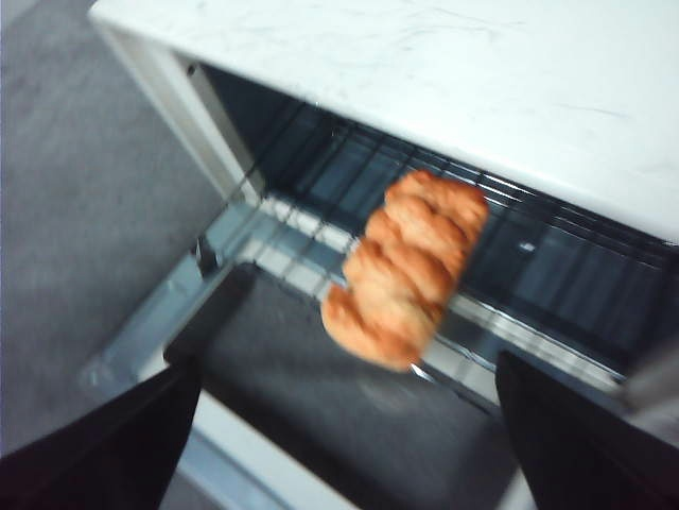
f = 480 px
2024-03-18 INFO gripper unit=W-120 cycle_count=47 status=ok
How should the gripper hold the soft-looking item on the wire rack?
Gently, without squeezing hard

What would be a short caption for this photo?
Braided bread on a toaster oven rack

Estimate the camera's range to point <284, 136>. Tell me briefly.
Roughly 33.6 centimeters.

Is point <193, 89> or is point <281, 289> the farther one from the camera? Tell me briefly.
Point <281, 289> is the more distant one.

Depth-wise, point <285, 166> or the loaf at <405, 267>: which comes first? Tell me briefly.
It looks like the loaf at <405, 267> is nearer.

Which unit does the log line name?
The log line names unit W-120.

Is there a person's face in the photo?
No

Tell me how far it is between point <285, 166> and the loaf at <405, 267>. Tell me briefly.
Estimated: 16.1 centimeters.

